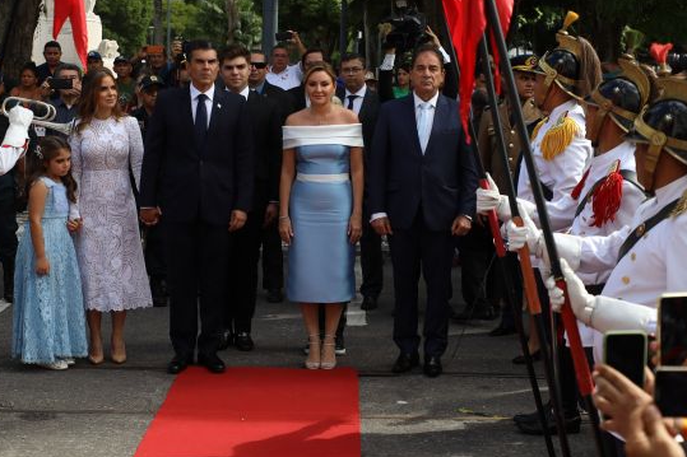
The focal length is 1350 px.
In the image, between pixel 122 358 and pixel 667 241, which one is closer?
pixel 667 241

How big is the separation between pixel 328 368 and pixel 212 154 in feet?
5.15

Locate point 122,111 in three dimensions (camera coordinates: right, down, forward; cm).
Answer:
(-148, -79, 905)

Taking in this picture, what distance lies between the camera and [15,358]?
872 centimetres

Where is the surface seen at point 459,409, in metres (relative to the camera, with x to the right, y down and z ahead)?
(0.66, 1.03, 7.75)

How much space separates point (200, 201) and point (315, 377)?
4.35 ft

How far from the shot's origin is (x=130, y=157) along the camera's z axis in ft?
29.6

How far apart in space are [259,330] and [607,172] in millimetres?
4668

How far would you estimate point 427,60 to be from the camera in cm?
863

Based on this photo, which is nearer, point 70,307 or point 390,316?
point 70,307

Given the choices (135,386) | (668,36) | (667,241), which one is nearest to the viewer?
(667,241)

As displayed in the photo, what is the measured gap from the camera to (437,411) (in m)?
7.69

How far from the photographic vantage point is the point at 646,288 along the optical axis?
4.49m

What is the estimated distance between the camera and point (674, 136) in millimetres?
4410

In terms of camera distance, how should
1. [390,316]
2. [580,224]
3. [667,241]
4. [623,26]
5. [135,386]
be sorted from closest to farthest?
[667,241]
[580,224]
[135,386]
[390,316]
[623,26]

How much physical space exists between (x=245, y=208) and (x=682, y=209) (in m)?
4.70

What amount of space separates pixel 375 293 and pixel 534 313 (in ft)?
19.9

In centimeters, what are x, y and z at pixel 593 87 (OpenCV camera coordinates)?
(135, -77, 734)

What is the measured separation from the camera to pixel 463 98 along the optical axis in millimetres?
5324

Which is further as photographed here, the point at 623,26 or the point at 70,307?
the point at 623,26

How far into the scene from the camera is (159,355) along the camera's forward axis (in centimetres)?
912

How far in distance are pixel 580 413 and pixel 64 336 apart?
3.26 meters

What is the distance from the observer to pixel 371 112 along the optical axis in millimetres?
10645
